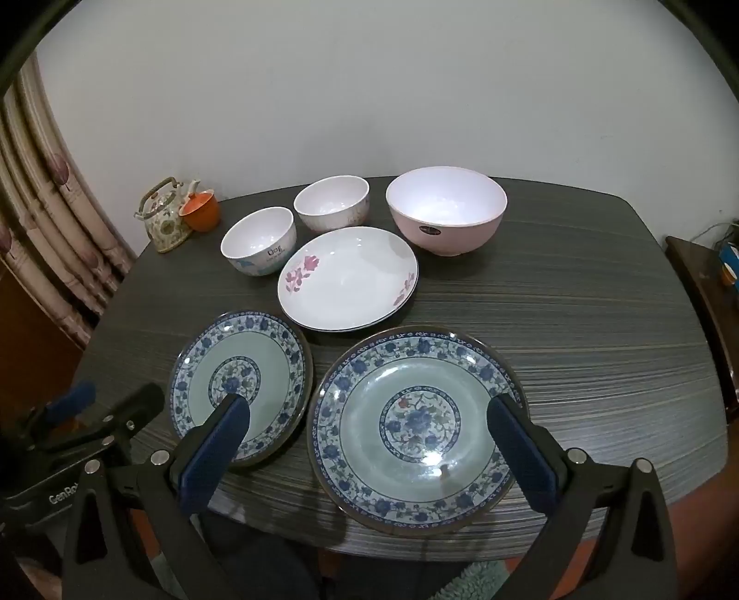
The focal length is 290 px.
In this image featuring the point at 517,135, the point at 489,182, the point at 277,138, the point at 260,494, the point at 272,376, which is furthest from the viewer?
the point at 277,138

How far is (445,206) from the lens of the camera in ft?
1.229

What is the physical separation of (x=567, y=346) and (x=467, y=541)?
0.741ft

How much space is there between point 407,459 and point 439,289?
0.649ft

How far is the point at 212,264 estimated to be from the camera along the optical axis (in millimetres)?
445

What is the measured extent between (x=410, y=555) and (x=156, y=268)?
65.6 cm

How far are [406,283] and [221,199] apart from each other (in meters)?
0.554

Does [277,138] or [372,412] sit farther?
[277,138]

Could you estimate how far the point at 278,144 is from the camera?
486mm

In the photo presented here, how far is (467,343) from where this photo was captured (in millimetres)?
263

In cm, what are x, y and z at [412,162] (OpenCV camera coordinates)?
(8.5, -29.0, 49.1)

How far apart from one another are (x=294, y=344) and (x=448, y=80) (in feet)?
1.577

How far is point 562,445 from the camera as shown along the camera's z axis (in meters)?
0.202

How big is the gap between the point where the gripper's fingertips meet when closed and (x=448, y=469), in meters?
0.141

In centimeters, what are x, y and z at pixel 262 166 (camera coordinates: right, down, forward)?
(-23.1, -31.7, 52.9)

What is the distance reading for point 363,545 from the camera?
0.601ft

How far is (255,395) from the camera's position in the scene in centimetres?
28.0

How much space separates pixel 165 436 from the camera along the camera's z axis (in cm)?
26.2

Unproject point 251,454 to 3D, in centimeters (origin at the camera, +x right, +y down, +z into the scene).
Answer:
(-11.0, 13.3, 22.8)

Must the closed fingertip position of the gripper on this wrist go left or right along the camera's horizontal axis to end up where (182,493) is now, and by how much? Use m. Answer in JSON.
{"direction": "left", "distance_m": 0.052}

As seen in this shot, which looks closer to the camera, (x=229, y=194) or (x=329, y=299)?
(x=329, y=299)

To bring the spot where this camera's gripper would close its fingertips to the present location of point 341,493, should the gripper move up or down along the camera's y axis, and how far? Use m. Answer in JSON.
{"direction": "down", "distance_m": 0.111}

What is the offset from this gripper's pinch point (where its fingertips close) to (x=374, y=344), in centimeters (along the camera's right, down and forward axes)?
(0.5, -0.6, 15.1)

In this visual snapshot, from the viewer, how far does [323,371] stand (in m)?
0.293

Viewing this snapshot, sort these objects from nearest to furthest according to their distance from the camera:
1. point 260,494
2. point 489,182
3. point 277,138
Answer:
point 260,494 → point 489,182 → point 277,138

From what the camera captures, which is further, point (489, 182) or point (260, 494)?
point (489, 182)

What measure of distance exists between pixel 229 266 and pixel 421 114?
1.395 ft
